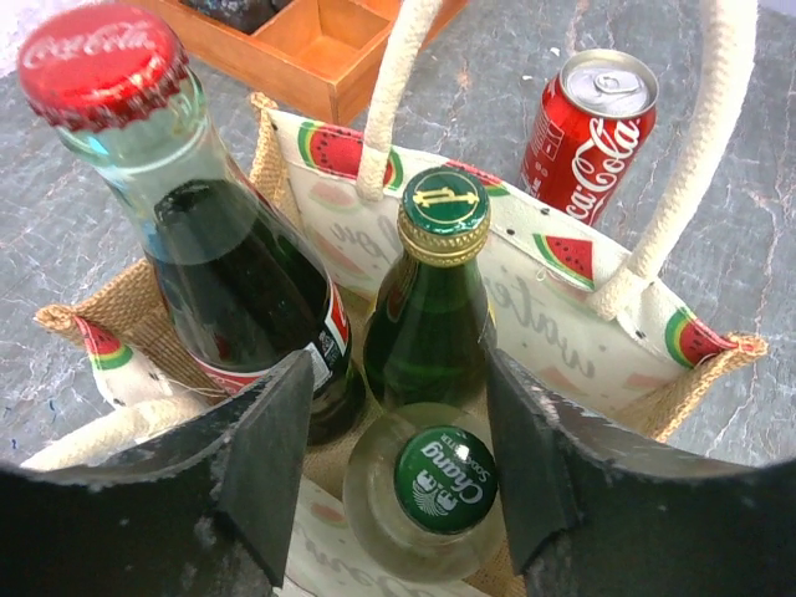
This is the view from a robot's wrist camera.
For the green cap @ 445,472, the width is 27 mm.
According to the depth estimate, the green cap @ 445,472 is 124 mm from the camera.
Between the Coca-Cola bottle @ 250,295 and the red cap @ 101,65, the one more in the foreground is the red cap.
